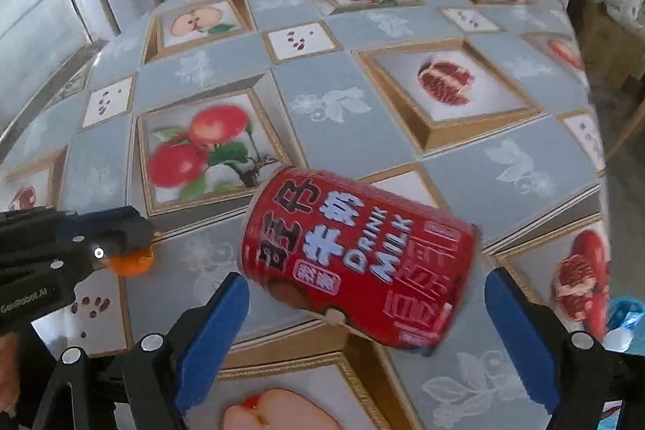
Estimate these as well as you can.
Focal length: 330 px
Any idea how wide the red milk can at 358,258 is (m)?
~0.056 m.

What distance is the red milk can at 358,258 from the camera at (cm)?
~11.4 cm.

